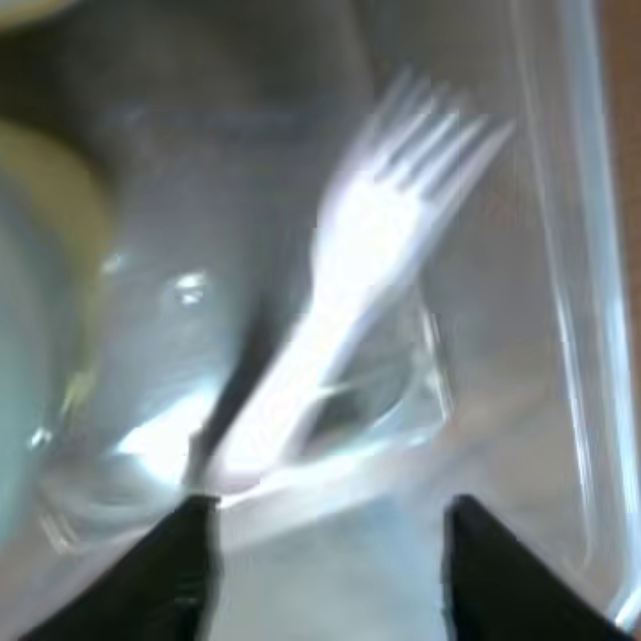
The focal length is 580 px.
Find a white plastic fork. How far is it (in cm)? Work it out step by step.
Pixel: (353, 283)
Edge pixels: (208, 467), (453, 104)
Span in the image = sqrt((453 - 208)**2 + (467 - 104)**2) = 438 px
Real span ~ 15.9 cm
Depth = focal length * real span / span in the image = 580 * 15.9 / 438 = 21.1 cm
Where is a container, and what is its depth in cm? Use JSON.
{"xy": [584, 321], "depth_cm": 23.2}
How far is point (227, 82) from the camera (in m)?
0.18
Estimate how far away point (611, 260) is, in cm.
22.6
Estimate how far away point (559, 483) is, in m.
0.26
